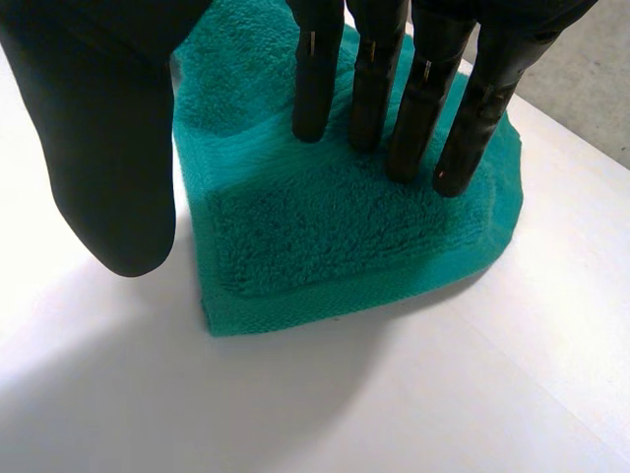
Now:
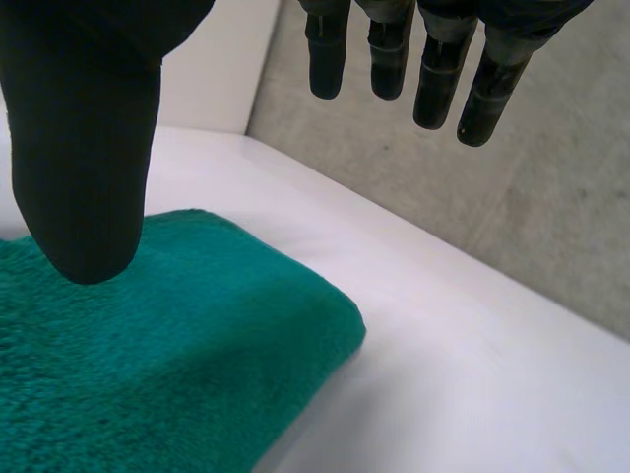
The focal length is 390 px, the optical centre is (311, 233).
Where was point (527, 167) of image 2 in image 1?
out of view
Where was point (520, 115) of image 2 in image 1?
out of view
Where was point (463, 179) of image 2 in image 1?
out of view
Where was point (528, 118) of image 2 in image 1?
out of view
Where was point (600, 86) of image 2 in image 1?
out of view
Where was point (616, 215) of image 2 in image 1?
out of view
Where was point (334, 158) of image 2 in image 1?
out of view
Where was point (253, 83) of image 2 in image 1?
out of view
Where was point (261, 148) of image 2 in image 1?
out of view
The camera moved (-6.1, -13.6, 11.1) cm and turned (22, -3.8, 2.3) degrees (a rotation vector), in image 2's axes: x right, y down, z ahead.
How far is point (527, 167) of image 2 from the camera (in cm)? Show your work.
Same point in image 1: out of view, so can't triangulate
Depth by eye: about 55.9 cm
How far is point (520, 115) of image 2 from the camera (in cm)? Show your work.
Same point in image 1: out of view, so can't triangulate
Depth by eye: about 55.9 cm
